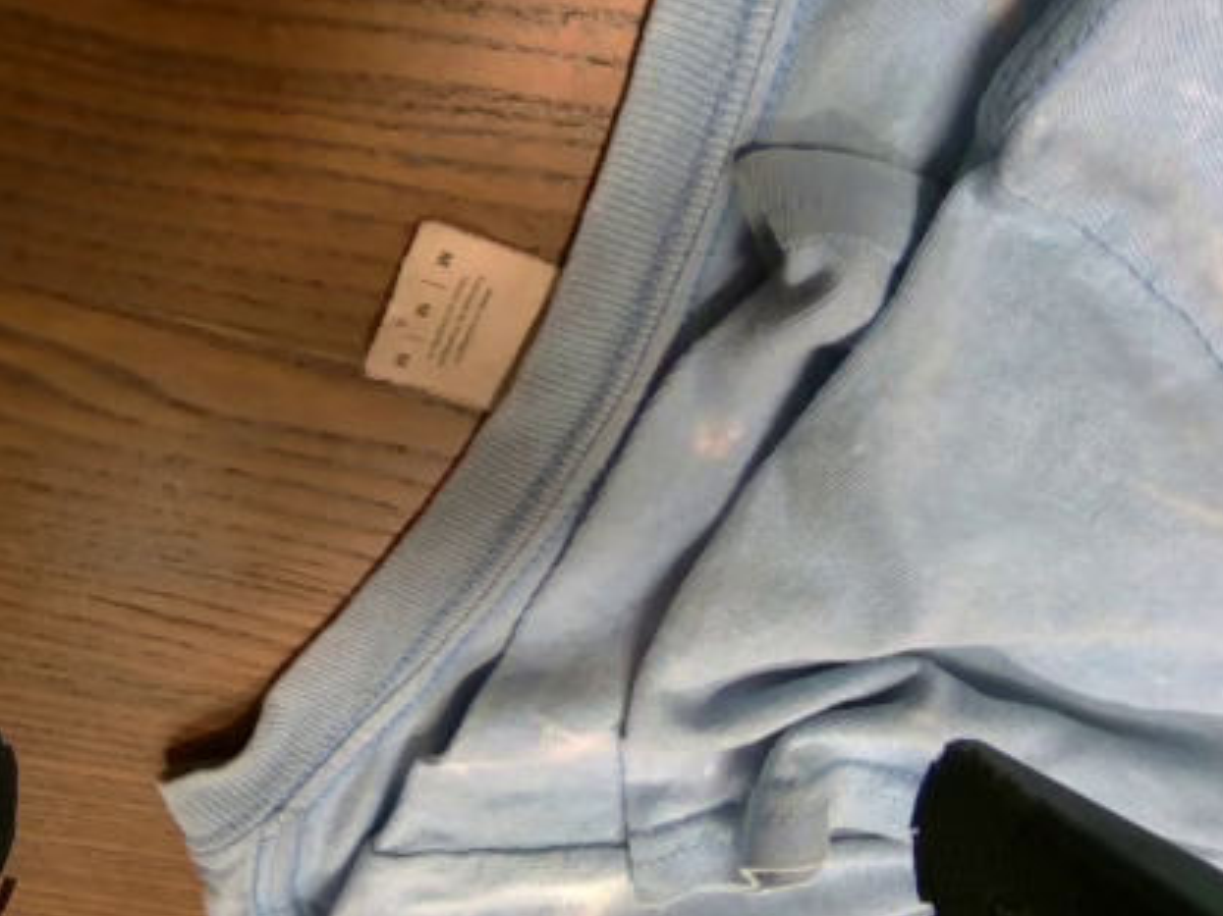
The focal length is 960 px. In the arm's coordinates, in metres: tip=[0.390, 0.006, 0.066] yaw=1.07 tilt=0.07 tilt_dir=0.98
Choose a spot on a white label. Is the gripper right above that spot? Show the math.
White label: at (472, 284)
Going straight down, the gripper lands at: (439, 441)
Offset right in the picture ≈ 0.006 m
Offset up in the picture ≈ 0.027 m
Picture right, in the arm's axes = (cos(yaw), sin(yaw)) = (cos(1.07), sin(1.07)) = (0.480, 0.877)
Picture up, in the arm's axes = (-sin(yaw), cos(yaw)) = (-0.877, 0.480)
Move = offset right × picture right + offset up × picture up = 0.006 × (0.480, 0.877) + 0.027 × (-0.877, 0.480) = (-0.021, 0.018) m
Goal = tip + move = (0.390, 0.006) + (-0.021, 0.018) = (0.369, 0.024) m
Distance to move = √((-0.021)² + 0.018²) = 0.028 m
Lined up (within 0.02 m)? 0.028 ≥ 0.02, so no
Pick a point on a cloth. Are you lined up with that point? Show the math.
Cloth: at (935, 466)
Going straight down, the gripper lands at: (439, 441)
Offset right in the picture ≈ 0.086 m
Offset up in the picture ≈ -0.005 m
Picture right, in the arm's axes = (cos(yaw), sin(yaw)) = (cos(1.07), sin(1.07)) = (0.480, 0.877)
Picture up, in the arm's axes = (-sin(yaw), cos(yaw)) = (-0.877, 0.480)
Move = offset right × picture right + offset up × picture up = 0.086 × (0.480, 0.877) + (-0.005) × (-0.877, 0.480) = (0.046, 0.073) m
Goal = tip + move = (0.390, 0.006) + (0.046, 0.073) = (0.436, 0.079) m
Distance to move = √(0.046² + 0.073²) = 0.086 m
Lined up (within 0.02 m)? 0.086 ≥ 0.02, so no
